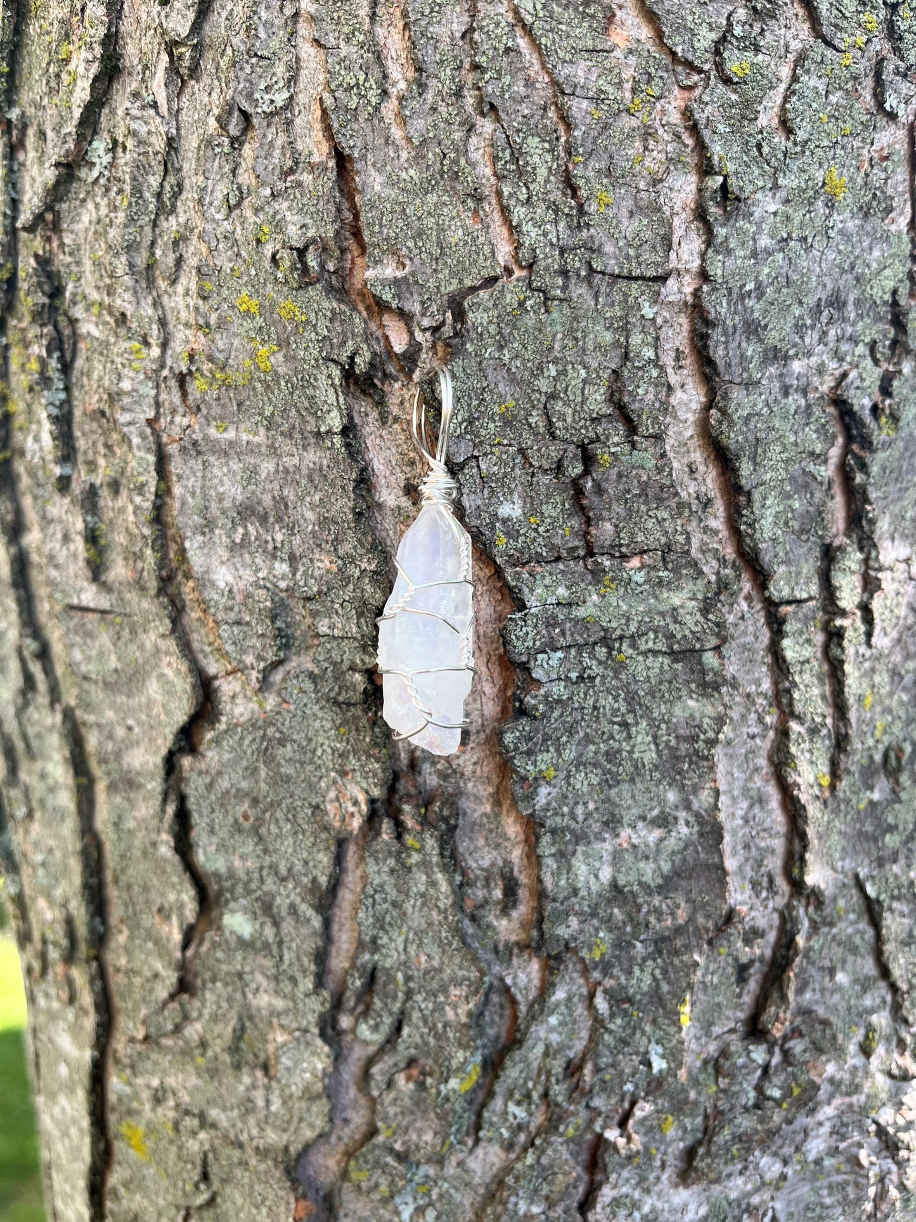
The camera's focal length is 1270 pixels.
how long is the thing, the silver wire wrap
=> I'd say 53 mm.
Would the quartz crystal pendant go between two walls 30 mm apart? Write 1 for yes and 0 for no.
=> 1
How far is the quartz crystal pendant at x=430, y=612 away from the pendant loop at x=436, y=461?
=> Estimated: 23 mm.
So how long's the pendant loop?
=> It comes to about 20 mm.
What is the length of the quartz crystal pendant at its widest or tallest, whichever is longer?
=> Roughly 58 mm.
